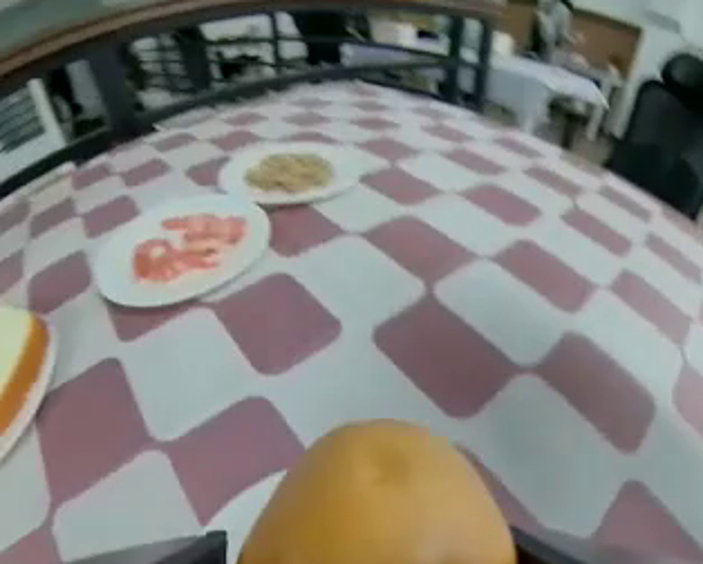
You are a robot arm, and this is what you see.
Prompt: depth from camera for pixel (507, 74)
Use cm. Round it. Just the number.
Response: 141

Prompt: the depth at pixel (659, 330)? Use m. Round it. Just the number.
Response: 0.23

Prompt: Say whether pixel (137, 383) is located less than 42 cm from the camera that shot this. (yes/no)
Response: yes

